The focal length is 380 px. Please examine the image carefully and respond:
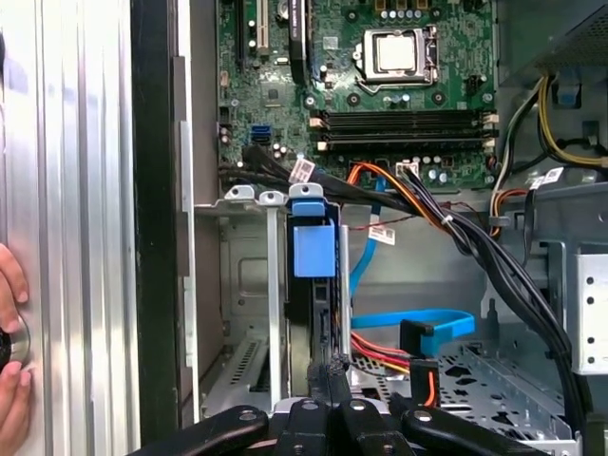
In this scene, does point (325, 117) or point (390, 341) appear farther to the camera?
point (390, 341)

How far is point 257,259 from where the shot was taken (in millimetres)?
349

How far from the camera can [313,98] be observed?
0.33 m

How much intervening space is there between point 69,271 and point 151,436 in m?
0.24

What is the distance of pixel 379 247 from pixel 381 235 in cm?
6.1

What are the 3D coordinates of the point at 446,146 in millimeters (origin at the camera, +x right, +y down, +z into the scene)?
(123, -74, 322)

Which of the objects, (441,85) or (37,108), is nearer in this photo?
(441,85)

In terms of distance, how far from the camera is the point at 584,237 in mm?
226

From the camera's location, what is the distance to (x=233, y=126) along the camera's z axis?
0.33 m

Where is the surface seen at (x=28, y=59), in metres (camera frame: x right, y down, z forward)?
(-0.260, -0.165, 0.354)

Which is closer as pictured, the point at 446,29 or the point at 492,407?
the point at 492,407

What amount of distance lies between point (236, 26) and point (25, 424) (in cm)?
41.1

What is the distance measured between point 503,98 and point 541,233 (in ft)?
0.47

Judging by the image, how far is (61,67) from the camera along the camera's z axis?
0.35 m

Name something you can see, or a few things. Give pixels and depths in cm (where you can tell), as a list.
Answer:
- board [380,86]: 32.8 cm
- blue cable [437,329]

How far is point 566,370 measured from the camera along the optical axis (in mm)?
211

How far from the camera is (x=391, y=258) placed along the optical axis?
1.151ft

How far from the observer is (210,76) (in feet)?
1.04
